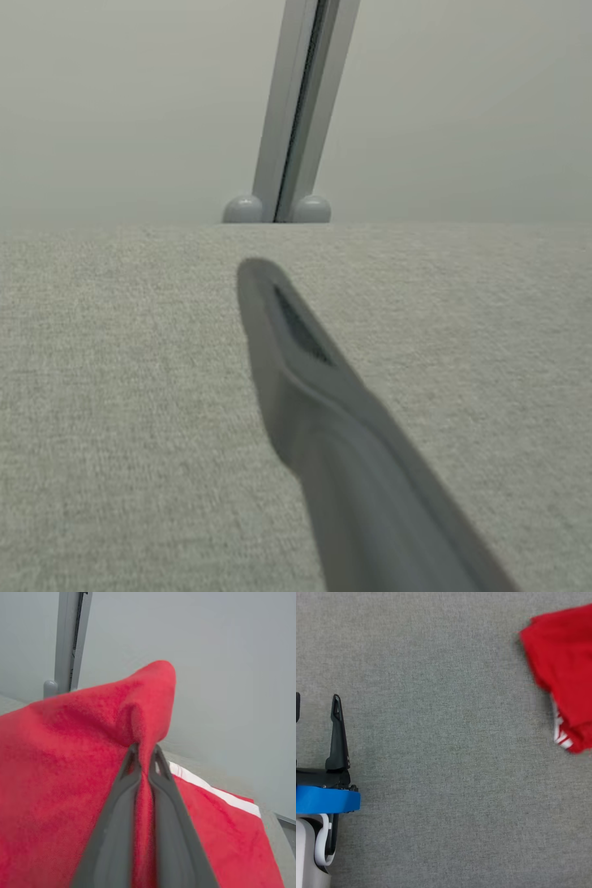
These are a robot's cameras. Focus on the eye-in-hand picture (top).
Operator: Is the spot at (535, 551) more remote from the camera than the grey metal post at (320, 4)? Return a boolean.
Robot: false
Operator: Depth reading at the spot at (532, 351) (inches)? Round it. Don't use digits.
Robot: eleven inches
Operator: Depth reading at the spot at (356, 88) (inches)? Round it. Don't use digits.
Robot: twenty-five inches
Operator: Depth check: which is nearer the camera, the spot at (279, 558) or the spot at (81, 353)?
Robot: the spot at (279, 558)
